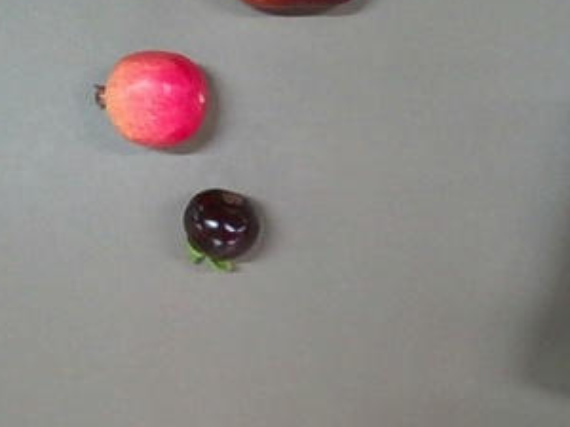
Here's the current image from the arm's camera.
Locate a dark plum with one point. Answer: (221, 224)
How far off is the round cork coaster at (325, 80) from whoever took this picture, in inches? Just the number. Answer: not in view
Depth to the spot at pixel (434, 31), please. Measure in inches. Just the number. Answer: 24.7
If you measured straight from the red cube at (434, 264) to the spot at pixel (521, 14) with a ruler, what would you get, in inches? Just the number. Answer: not in view
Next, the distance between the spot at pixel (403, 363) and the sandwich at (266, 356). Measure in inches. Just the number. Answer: not visible
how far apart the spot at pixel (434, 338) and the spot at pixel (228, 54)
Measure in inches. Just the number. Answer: 11.7
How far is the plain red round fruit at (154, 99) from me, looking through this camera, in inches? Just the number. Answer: 22.6
